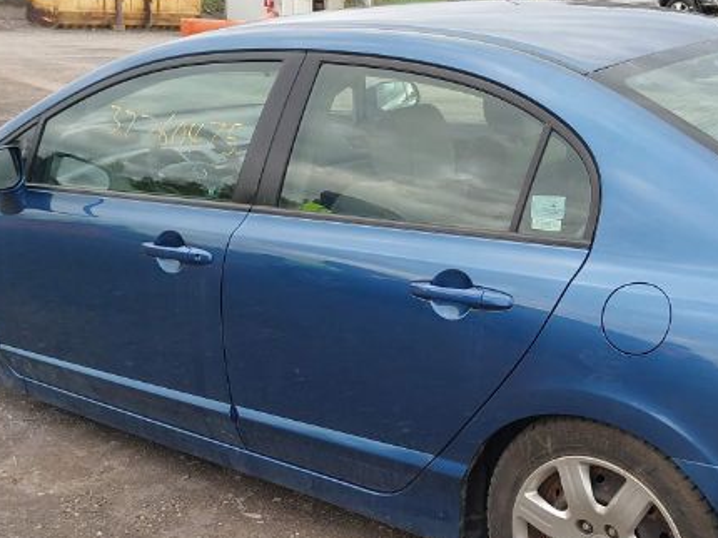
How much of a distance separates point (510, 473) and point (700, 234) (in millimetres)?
786

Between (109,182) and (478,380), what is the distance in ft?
5.51

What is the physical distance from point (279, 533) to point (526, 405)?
1.18m

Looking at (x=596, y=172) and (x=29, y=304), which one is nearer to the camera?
(x=596, y=172)

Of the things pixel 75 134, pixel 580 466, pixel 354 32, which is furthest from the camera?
pixel 75 134

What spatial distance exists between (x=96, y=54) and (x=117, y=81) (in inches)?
760

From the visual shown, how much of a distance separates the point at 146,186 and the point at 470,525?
1573 millimetres

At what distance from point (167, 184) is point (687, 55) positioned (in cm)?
168

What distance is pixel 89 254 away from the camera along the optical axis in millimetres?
3600

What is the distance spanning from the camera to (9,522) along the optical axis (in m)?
3.46

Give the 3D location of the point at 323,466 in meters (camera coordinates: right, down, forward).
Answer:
(-0.10, 0.59, 3.09)

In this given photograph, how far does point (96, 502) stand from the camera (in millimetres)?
3569

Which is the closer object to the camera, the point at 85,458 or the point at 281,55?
the point at 281,55

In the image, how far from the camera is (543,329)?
2413 mm

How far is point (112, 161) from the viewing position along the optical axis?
3.69 meters

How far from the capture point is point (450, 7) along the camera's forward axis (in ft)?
11.4

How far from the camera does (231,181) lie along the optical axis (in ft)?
10.7

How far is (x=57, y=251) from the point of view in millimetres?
3729

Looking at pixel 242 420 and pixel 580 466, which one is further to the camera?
pixel 242 420

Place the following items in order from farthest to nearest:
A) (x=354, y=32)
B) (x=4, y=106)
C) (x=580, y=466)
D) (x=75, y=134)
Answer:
1. (x=4, y=106)
2. (x=75, y=134)
3. (x=354, y=32)
4. (x=580, y=466)

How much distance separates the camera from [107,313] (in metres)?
3.58

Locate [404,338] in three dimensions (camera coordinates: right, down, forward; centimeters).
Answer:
(12, 18, 272)

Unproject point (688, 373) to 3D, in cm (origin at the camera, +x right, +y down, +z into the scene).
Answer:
(71, 23, 218)
